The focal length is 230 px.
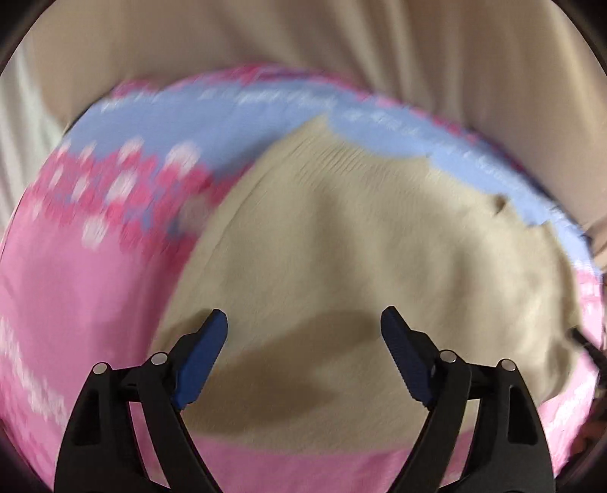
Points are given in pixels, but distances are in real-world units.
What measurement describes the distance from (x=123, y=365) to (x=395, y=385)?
0.200 m

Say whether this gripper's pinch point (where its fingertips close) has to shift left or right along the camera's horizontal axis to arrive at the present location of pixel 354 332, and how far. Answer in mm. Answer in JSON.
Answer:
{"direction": "right", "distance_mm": 31}

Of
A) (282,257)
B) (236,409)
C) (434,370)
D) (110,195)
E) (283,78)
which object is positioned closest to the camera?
(434,370)

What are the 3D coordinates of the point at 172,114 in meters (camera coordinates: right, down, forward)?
(-0.174, -0.180, 0.239)

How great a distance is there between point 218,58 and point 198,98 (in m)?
0.113

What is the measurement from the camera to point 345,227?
0.512ft

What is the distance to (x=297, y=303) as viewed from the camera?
0.135 m

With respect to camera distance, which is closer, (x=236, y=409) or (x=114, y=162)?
(x=236, y=409)

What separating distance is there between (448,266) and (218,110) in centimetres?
30.4

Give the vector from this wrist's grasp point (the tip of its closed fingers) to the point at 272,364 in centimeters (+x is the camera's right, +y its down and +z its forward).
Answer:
(-1.6, 3.0, -1.1)

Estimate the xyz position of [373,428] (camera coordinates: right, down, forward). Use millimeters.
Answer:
(43, 108, 105)

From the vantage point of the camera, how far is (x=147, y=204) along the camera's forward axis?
0.185m

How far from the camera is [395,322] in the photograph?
0.331 feet

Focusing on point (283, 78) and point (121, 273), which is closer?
point (121, 273)

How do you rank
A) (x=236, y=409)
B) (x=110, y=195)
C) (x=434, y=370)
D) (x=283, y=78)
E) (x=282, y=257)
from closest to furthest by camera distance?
(x=434, y=370)
(x=236, y=409)
(x=282, y=257)
(x=110, y=195)
(x=283, y=78)

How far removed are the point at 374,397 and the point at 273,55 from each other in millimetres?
450

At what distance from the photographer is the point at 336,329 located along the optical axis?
130mm

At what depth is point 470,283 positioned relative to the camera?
0.154 meters

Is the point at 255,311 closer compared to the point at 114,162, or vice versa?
the point at 255,311

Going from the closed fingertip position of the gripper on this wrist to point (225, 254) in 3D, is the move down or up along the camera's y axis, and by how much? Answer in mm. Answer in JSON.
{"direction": "up", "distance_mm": 31}

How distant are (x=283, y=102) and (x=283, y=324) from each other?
27.0 centimetres

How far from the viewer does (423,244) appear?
0.162 metres

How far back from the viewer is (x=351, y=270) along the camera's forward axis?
144mm

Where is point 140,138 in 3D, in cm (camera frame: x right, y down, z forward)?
(-20.4, -13.9, 21.9)

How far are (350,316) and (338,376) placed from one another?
0.121ft

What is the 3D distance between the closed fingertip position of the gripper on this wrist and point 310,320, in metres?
0.008

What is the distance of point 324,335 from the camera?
0.128m
